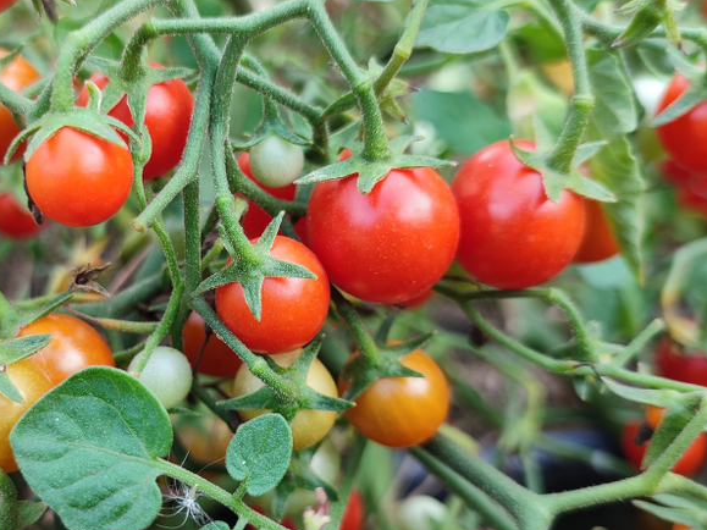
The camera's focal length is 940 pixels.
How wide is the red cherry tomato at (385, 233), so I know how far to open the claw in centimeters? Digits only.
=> 2.3
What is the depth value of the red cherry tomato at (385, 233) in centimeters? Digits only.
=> 14.1
